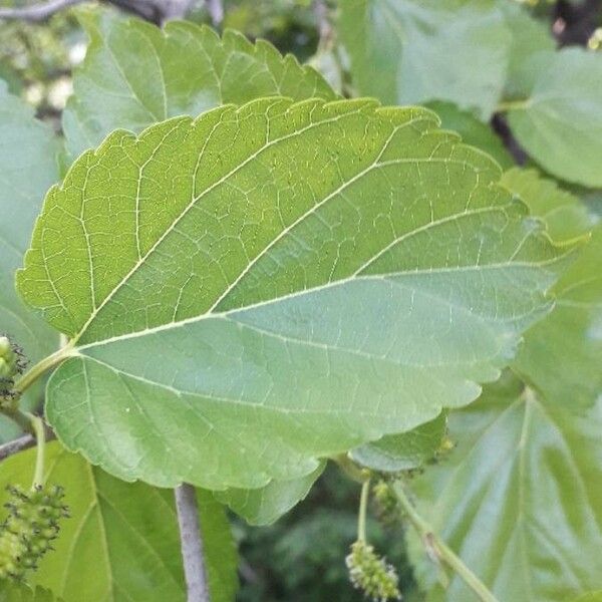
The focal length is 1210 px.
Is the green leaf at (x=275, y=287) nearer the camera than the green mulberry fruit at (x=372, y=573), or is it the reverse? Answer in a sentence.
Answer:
In the depth comparison of the green leaf at (x=275, y=287) and the green mulberry fruit at (x=372, y=573), the closer one is the green leaf.
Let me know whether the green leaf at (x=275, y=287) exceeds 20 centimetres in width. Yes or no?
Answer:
No
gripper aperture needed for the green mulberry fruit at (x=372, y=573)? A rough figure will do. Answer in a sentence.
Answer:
The green mulberry fruit at (x=372, y=573) is approximately 1 centimetre in width.
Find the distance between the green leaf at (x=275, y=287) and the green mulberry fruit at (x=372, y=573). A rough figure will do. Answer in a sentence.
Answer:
The distance separating the green leaf at (x=275, y=287) and the green mulberry fruit at (x=372, y=573) is roughly 8 centimetres.
